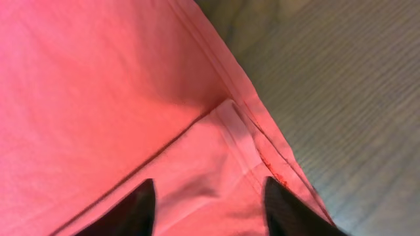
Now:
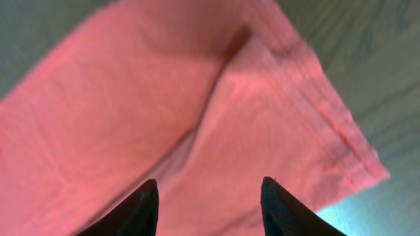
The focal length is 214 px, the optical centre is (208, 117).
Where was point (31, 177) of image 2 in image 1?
out of view
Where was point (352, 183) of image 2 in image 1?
out of view
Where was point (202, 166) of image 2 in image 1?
out of view
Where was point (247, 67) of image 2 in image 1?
hidden
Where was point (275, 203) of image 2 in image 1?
on the gripper
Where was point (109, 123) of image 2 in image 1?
out of view
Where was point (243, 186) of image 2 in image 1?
out of view
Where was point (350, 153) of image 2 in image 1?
out of view
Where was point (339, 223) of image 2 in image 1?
out of view
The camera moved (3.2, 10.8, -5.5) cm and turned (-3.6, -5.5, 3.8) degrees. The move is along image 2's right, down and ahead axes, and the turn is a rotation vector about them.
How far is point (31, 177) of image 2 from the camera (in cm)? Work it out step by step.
In image 1: out of view, so can't triangulate
Estimated depth ≈ 30.4 cm
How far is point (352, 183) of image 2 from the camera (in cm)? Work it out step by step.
In image 1: out of view, so can't triangulate
Estimated depth ≈ 21.7 cm
